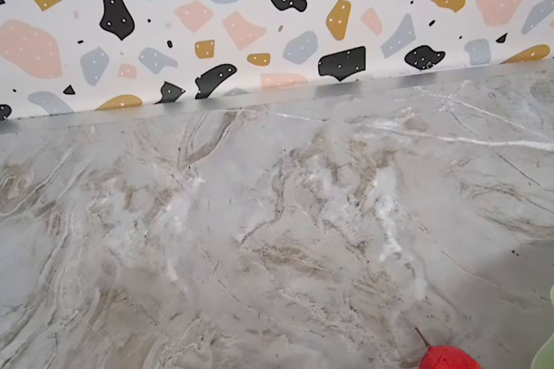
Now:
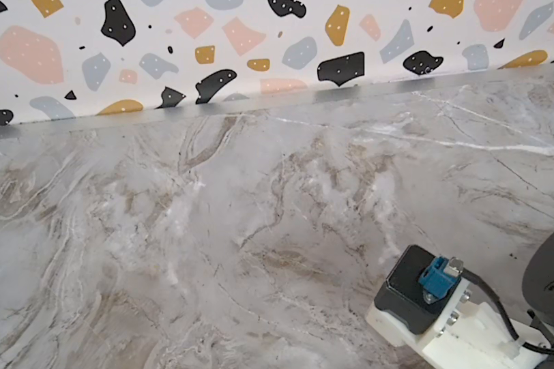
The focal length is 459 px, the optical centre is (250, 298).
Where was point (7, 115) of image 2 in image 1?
[5, 110]
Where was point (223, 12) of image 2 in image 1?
[223, 6]
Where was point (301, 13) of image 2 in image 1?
[302, 7]
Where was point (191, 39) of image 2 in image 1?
[190, 33]
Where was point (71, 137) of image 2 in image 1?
[70, 132]
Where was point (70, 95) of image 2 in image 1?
[69, 89]
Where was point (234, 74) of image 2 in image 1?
[234, 69]
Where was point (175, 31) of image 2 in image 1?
[174, 25]
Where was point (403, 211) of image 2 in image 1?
[404, 207]
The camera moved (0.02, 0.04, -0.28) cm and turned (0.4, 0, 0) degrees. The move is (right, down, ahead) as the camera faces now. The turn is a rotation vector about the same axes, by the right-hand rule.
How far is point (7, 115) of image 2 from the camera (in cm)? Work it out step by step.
Match in image 1: (5, 110)
Lens distortion: small, but non-square pixels can throw off triangulation
Depth by eye ≈ 50.8 cm
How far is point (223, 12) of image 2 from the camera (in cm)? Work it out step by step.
Match in image 1: (223, 6)
Lens distortion: small, but non-square pixels can throw off triangulation
Depth by eye ≈ 45.9 cm
